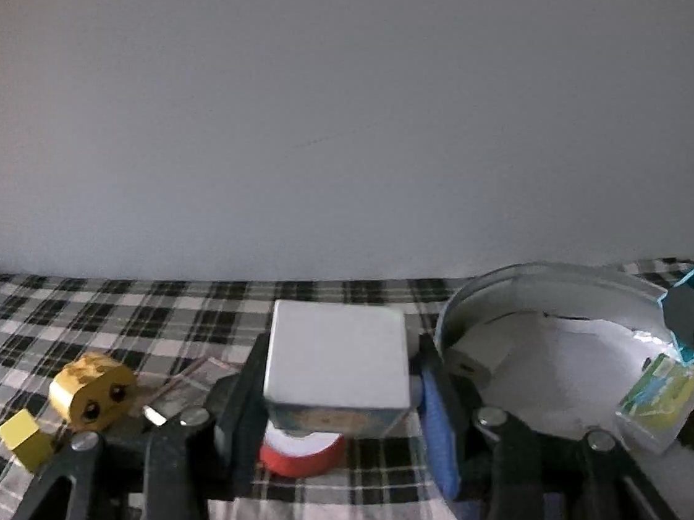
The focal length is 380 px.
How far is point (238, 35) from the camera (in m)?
0.299
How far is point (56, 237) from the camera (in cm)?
36.9
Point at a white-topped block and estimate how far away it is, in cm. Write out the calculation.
Location: (338, 361)
Edge pixels: (267, 363), (408, 374)
Apparent span = √((408 - 267)² + (374 - 363)²) = 141 px
Actual span ≈ 3.7 cm
Depth = focal length · actual span / apparent span = 380 · 3.7 / 141 = 10.0 cm
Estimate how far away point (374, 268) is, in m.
0.405
